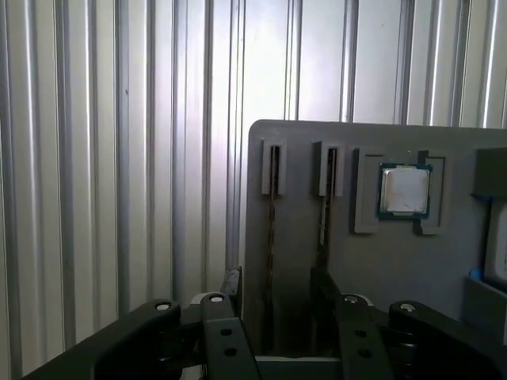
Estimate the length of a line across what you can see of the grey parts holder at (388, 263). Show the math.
Real span ≈ 17.0 cm
Edges: (245, 236), (483, 245)
Apparent span = sqrt((483 - 245)^2 + (245 - 236)^2) = 238 px
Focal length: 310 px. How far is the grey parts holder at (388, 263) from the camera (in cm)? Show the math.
Distance = focal length * real span / apparent span = 310 * 17.0 / 238 = 22.1 cm
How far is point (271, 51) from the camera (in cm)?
21.4
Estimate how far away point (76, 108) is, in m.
0.21
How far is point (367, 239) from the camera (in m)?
0.22
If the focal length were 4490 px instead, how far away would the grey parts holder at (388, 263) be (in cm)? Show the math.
Distance = focal length * real span / apparent span = 4490 * 17.0 / 238 = 320.7 cm
